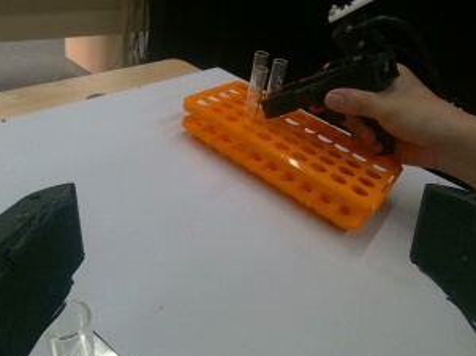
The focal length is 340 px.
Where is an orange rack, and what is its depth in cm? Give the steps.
Location: (304, 155)
Edge pixels: (200, 92), (381, 201)
Size in the image = √((381 - 200)² + (201 - 92)²) = 211 px
Actual size ≈ 24.2 cm
Depth = focal length · actual size / size in the image = 340 · 24.2 / 211 = 39.0 cm
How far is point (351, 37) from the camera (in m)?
0.33
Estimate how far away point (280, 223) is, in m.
0.34
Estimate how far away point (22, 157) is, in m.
0.34
